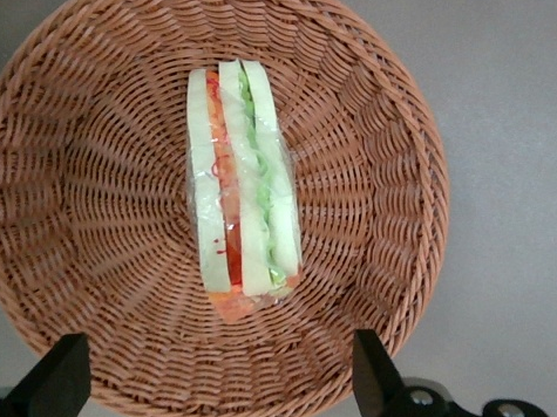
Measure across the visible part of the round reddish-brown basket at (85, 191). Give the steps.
Physical size ~ 29.0 cm
Opposite edges: (33, 350), (383, 43)
Size in pixels = sqrt((383 - 33)**2 + (350 - 43)**2) = 466 px
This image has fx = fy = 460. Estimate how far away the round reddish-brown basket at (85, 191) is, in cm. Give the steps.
Depth = focal length * physical size / size in pixels = 460 * 29.0 / 466 = 28.6 cm
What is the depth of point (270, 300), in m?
0.217
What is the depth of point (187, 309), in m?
0.326
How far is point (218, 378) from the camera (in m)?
0.315
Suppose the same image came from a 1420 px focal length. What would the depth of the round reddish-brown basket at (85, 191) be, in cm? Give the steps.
Depth = focal length * physical size / size in pixels = 1420 * 29.0 / 466 = 88.4 cm
